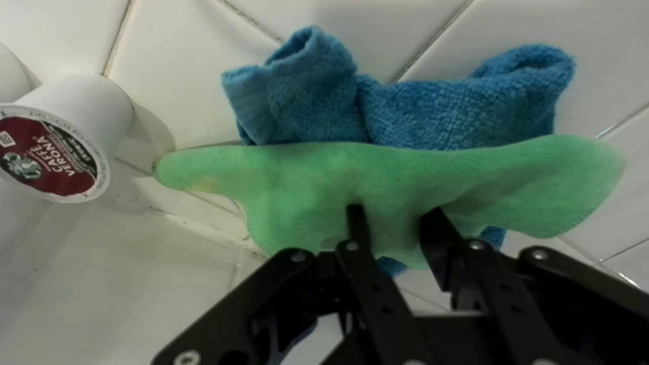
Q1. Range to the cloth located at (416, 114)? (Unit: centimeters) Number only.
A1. 15.8

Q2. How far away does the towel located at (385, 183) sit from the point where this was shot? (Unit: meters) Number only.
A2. 0.148

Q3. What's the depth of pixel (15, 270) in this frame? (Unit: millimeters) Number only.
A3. 185

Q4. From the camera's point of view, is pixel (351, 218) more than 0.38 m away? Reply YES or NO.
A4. NO

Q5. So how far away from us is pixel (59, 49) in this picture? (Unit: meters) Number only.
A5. 0.165

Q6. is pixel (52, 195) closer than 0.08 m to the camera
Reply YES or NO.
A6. NO

